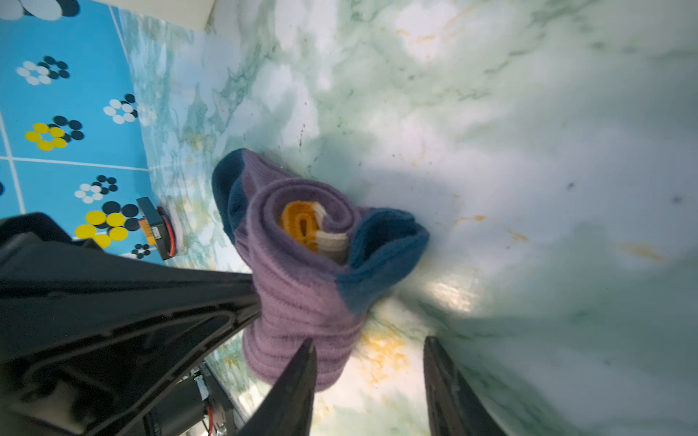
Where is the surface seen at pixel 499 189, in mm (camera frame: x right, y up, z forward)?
(39, 6, 74)

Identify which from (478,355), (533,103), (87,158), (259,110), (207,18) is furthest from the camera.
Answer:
(87,158)

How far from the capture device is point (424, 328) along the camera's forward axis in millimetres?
99

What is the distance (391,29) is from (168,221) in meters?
0.493

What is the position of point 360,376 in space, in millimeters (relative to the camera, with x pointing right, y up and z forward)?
(-4, -84, 132)

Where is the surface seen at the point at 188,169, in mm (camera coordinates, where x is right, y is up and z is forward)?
(-224, 50, 302)

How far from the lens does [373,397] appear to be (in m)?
0.127

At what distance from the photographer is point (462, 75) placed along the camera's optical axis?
76 millimetres

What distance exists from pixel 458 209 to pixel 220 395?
1.443 ft

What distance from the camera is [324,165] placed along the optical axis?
0.412 ft

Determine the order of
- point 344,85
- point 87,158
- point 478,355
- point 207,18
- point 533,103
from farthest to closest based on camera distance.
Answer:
point 87,158, point 207,18, point 344,85, point 478,355, point 533,103

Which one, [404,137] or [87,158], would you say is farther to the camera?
[87,158]

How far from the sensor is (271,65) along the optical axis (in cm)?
14.5

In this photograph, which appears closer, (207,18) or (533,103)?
(533,103)

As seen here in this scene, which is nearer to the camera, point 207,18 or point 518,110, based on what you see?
point 518,110

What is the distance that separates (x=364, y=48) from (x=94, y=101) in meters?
0.708

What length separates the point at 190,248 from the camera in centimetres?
35.3

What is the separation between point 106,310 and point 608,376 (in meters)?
0.148

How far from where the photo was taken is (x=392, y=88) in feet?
0.304

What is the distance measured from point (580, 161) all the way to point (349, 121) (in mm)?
82

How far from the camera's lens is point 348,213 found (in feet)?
0.325

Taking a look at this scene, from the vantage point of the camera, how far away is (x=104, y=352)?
0.301ft

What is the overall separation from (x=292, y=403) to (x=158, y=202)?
0.580m
